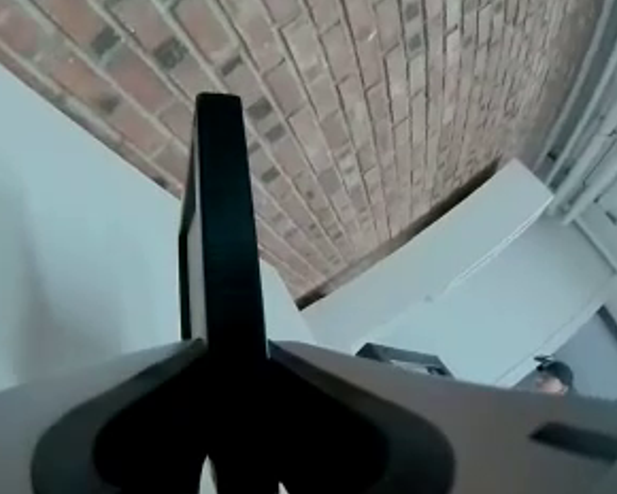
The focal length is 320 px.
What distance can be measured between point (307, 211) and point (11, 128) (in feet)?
2.513

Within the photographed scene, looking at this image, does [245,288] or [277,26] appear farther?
[277,26]

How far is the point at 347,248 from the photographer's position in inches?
53.84

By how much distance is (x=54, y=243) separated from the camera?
0.224 m

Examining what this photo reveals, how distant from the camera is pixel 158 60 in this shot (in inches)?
13.92

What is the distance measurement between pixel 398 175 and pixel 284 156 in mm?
523

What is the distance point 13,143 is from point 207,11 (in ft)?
0.964

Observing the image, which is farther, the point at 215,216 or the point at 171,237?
the point at 171,237

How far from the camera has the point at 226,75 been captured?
0.435 m

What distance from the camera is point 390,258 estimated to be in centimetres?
151.7

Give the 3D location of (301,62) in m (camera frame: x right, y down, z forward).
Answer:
(-0.002, -0.308, 0.492)

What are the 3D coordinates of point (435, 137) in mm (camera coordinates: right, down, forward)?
(410, -330, 984)

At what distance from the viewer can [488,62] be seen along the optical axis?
812 mm

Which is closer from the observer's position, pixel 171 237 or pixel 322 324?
pixel 171 237

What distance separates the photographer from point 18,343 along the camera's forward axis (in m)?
0.152

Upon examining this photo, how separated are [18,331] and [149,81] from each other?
0.366 m

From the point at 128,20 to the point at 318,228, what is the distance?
0.837m

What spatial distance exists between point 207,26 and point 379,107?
1.532 ft

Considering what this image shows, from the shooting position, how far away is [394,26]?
53.1 cm

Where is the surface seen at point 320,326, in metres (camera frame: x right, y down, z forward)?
(0.058, 0.361, 1.495)

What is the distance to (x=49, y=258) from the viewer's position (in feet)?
0.697

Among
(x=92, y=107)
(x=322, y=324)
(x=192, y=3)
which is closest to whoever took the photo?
(x=192, y=3)

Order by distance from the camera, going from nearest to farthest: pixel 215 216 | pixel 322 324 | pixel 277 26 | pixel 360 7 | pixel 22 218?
pixel 215 216, pixel 22 218, pixel 277 26, pixel 360 7, pixel 322 324
